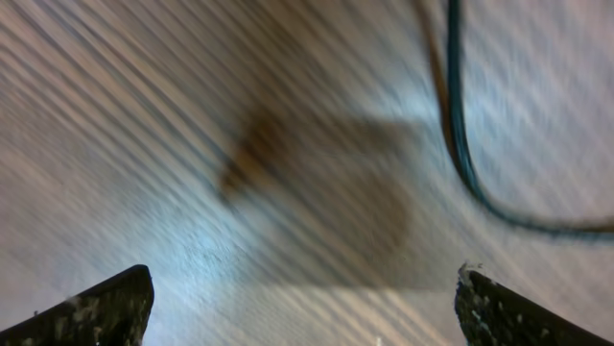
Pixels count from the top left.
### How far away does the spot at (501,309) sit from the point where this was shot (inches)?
about 2.9 in

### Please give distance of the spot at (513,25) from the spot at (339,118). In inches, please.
about 2.4 in

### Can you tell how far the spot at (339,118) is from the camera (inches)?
about 4.3 in

